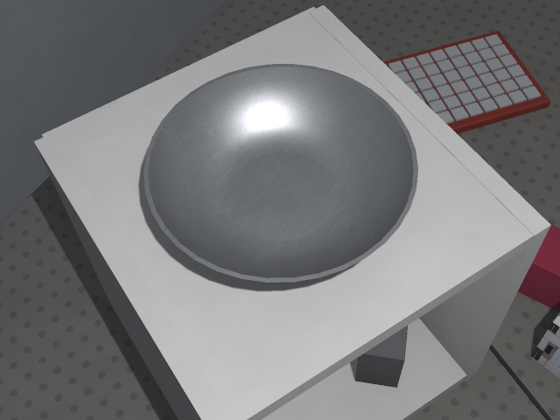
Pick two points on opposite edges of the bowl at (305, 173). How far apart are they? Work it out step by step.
Physical span ≈ 17.6 cm
Endpoints: (143, 173), (417, 173)
Span in the image = 417 - 143 = 274 px
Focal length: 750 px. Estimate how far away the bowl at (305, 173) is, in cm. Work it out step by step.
Depth = focal length · physical span / span in the image = 750 · 17.6 / 274 = 48.2 cm
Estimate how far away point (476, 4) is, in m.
1.008
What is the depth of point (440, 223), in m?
0.505
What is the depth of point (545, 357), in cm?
70.6
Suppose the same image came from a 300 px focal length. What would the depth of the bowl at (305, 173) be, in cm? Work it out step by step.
Depth = focal length · physical span / span in the image = 300 · 17.6 / 274 = 19.3 cm
